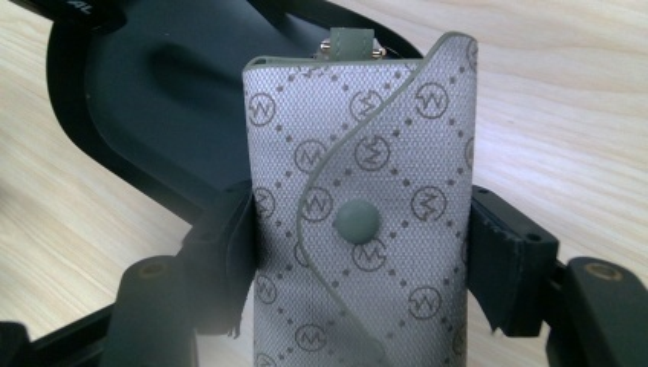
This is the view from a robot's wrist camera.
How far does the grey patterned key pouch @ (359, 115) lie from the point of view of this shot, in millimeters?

roughly 76 mm

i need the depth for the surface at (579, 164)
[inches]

roughly 6.8 in

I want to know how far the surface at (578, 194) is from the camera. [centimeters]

roughly 17.3 cm

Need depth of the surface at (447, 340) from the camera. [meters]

roughly 0.082 m

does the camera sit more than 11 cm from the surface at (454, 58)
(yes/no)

no

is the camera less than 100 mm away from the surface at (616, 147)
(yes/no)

no

